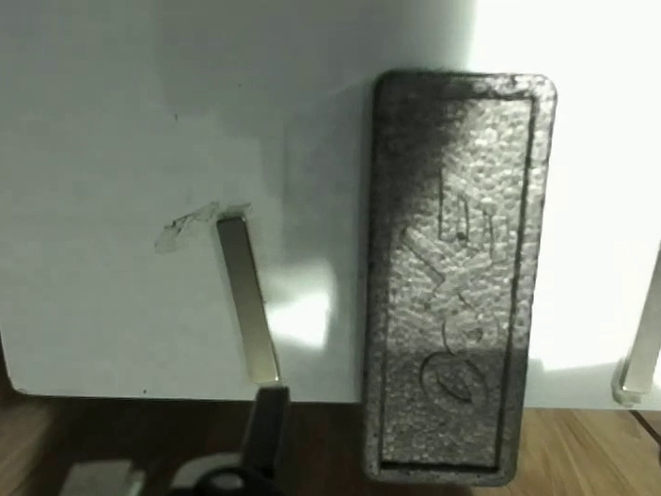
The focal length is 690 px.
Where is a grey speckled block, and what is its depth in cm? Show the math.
Position in the image: (453, 274)
Opposite edges: (447, 484), (465, 74)
Apparent span = sqrt((465 - 447)^2 + (484 - 74)^2) = 410 px
Real span: about 11.5 cm
Distance = focal length * real span / apparent span = 690 * 11.5 / 410 = 19.4 cm
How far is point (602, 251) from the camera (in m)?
0.211
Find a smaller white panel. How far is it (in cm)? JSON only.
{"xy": [85, 310], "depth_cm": 24.8}
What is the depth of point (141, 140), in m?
0.231
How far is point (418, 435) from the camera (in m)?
0.202
